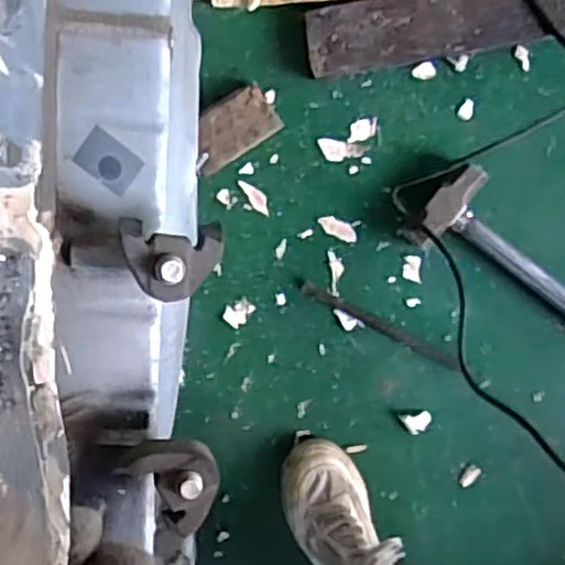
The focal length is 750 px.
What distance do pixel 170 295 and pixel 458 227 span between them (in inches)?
22.56

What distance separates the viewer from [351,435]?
0.942m

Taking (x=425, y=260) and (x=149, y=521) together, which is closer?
(x=149, y=521)

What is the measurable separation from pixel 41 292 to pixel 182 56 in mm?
405

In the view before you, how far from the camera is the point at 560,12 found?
897 mm

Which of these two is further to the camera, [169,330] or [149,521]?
[169,330]

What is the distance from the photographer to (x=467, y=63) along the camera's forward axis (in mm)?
923

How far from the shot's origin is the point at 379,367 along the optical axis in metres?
0.940

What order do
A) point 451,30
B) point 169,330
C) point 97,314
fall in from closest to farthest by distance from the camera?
1. point 97,314
2. point 169,330
3. point 451,30

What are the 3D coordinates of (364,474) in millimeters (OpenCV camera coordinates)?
(101, 246, 942)

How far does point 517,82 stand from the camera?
928 millimetres

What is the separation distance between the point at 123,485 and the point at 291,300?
506 millimetres

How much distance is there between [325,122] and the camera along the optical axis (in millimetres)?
928

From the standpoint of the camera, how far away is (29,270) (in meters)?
0.222

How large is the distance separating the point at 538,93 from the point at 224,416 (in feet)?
1.756

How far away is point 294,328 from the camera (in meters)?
0.936

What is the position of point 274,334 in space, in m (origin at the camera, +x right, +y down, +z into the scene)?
(-0.012, 0.068, 0.937)

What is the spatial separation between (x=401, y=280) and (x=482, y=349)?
0.429 feet

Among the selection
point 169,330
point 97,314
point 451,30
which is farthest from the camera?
point 451,30

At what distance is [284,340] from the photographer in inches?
36.87

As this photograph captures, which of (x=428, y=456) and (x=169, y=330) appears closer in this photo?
(x=169, y=330)

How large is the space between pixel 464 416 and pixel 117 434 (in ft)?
1.935

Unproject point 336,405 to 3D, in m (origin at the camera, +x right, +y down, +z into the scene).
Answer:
(0.066, 0.159, 0.942)
